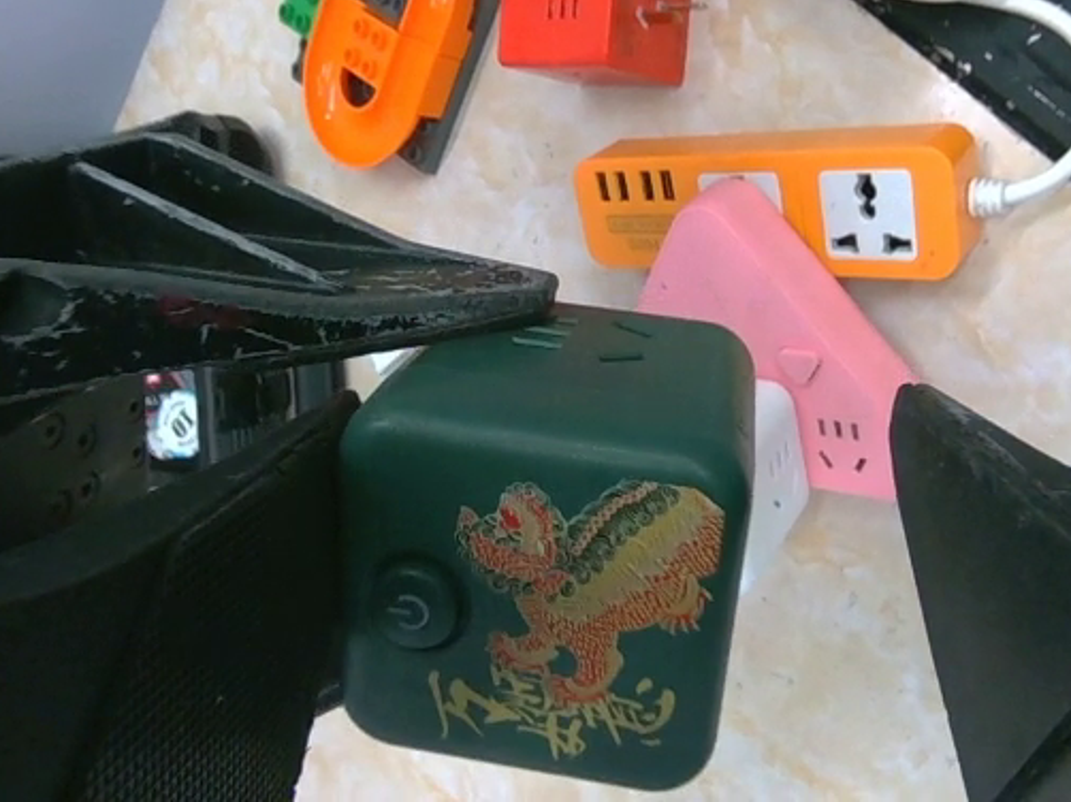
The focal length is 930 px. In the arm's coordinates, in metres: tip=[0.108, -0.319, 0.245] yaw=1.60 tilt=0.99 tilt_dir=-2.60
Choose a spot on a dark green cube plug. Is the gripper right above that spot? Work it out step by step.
Dark green cube plug: at (538, 557)
Spot straight below the gripper: (635, 409)
Error right in the image: about 0.006 m (measured parallel to the ground, though from here the point appears left of the landing spot)
Error up in the image: about -0.015 m
Image right, in the arm's axes = (cos(yaw), sin(yaw)) = (cos(1.60), sin(1.60)) = (-0.029, 1.000)
Image up, in the arm's axes = (-sin(yaw), cos(yaw)) = (-1.000, -0.029)
Move = error right * image right + error up * image up = 0.006 * (-0.029, 1.000) + (-0.015) * (-1.000, -0.029) = (0.015, 0.006) m
Goal = tip + move = (0.108, -0.319) + (0.015, 0.006) = (0.123, -0.313) m
Distance to move = sqrt(0.015^2 + 0.006^2) = 0.016 m
Lined up (within 0.02 m)? 0.016 < 0.02, so yes
